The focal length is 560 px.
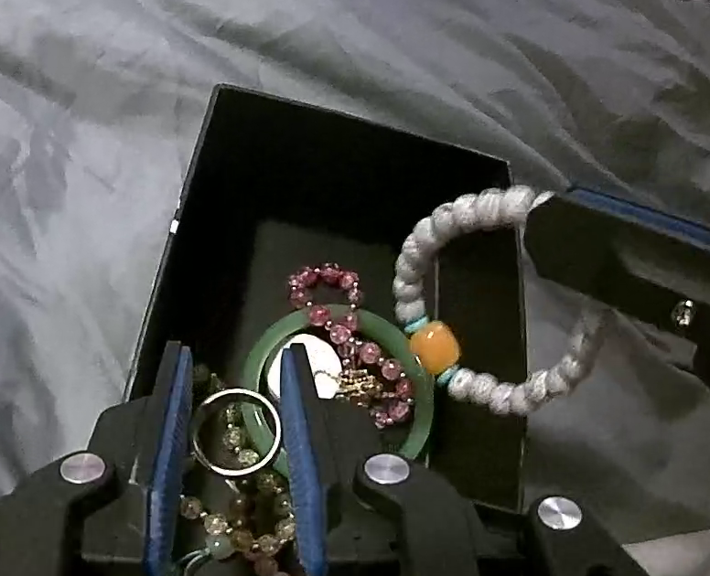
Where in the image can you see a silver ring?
(233, 430)

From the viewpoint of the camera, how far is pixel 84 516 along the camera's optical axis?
0.07 meters

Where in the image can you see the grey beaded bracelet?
(503, 400)

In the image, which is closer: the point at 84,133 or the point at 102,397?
the point at 102,397

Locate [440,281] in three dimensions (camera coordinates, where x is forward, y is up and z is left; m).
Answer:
(0.252, 0.003, -0.038)

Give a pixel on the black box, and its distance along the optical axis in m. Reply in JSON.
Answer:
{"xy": [335, 162], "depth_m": 0.216}

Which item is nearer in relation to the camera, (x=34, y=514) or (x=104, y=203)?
(x=34, y=514)

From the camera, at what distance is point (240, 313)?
220 millimetres

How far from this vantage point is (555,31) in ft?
1.16

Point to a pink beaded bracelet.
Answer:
(335,298)

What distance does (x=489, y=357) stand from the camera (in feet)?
0.64

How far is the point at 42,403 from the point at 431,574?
0.526 ft

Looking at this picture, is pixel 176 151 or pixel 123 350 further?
pixel 176 151

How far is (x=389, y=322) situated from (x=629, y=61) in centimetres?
28.9

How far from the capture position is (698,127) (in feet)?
1.17

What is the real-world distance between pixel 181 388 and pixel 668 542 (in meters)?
0.24

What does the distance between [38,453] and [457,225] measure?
0.499 feet

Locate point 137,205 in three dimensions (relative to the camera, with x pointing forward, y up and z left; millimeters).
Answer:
(216, 33, 88)

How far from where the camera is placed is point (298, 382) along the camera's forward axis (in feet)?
0.36

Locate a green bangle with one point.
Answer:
(339, 363)

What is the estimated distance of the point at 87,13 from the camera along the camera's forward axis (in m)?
0.22

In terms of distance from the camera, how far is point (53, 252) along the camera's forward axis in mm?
195
